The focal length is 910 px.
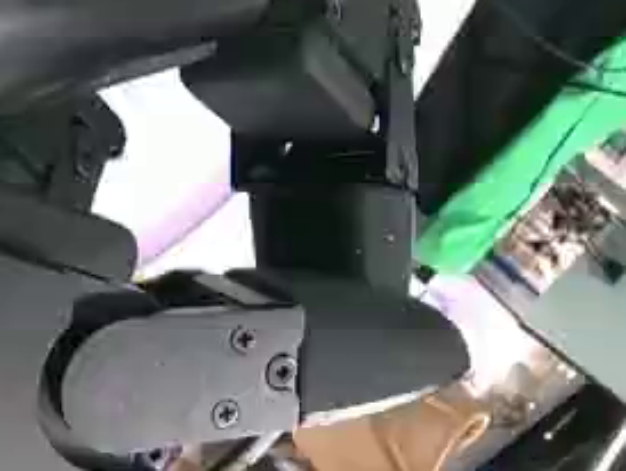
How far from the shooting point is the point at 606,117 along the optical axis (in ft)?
3.498

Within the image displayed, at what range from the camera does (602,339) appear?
1472mm

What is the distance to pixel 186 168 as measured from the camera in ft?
1.410

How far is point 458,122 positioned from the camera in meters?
0.990

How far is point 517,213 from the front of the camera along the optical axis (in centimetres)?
105.8

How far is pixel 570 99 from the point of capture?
91.8 cm
